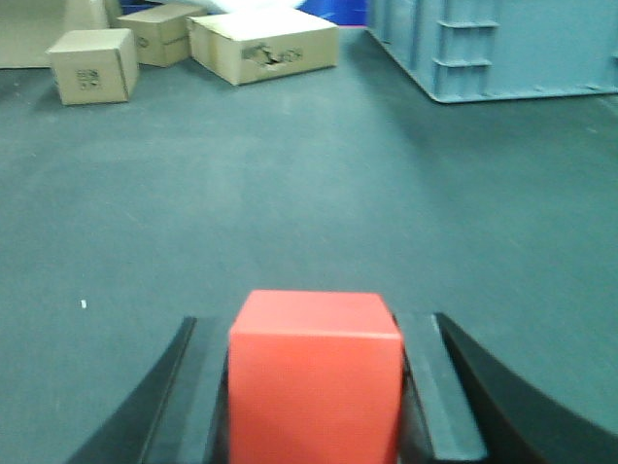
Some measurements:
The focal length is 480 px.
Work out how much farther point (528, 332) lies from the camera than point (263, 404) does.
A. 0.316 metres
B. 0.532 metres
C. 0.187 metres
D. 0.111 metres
A
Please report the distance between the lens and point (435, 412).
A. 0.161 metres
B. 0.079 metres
B
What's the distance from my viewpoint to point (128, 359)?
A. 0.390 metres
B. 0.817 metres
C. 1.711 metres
A
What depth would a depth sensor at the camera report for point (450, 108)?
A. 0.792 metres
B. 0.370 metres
A
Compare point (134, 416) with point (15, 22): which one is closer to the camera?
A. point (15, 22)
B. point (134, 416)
B
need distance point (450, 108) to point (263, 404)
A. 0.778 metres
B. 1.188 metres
A
